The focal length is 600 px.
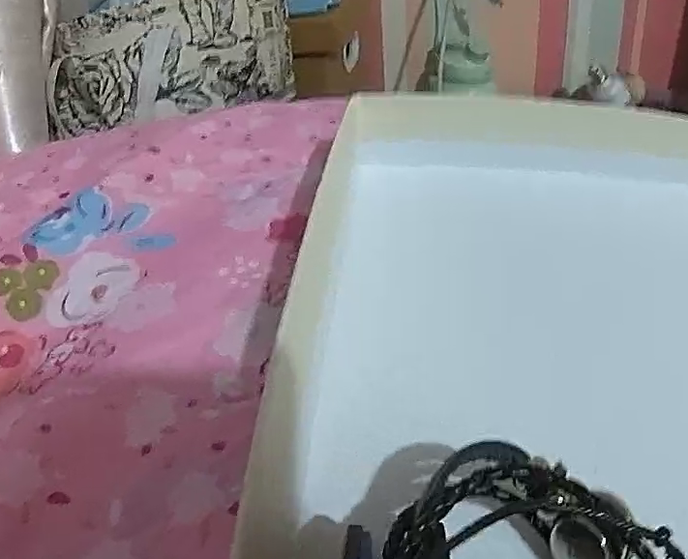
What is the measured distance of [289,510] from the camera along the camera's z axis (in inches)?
5.01

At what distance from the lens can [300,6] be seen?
25.97 inches

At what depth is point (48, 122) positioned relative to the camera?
43.3 centimetres

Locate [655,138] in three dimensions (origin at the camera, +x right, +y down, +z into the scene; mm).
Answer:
(131, -67, 230)

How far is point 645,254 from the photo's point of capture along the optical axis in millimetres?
201

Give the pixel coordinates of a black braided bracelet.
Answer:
(585, 544)

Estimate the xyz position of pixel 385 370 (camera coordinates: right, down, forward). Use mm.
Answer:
(12, 26, 168)

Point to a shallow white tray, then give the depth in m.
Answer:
[682,322], 0.174 m

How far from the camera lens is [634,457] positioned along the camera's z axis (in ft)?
0.452

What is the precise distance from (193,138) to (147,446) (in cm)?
17.2

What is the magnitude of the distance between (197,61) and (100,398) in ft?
1.402

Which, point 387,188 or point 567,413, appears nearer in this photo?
point 567,413

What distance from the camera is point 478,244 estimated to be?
211 mm

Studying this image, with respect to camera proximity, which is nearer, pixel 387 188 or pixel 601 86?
pixel 387 188

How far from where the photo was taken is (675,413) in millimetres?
147

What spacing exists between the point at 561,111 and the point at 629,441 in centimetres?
14.7

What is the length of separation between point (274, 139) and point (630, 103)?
2.489 feet

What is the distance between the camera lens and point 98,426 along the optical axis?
15.9 centimetres

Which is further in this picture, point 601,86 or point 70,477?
point 601,86
